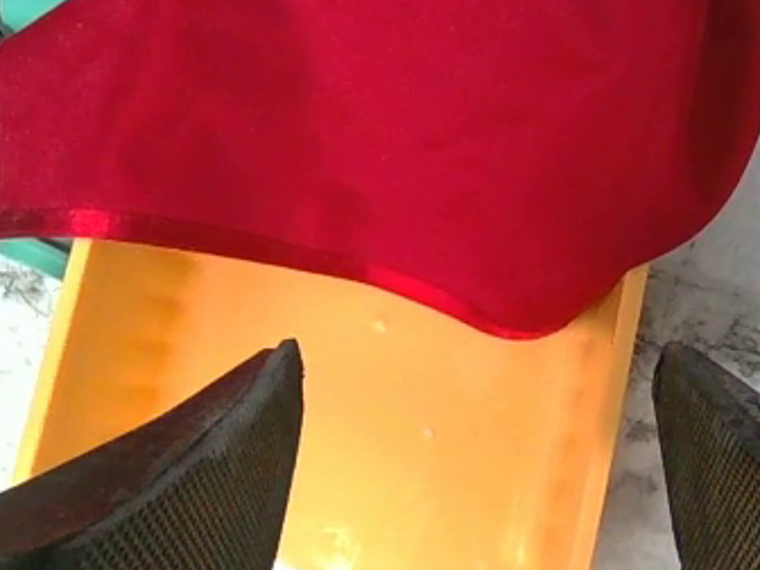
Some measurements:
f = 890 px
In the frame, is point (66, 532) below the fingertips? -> yes
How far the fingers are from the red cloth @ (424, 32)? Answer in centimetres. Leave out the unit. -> 14.6
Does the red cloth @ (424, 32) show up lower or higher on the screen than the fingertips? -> higher
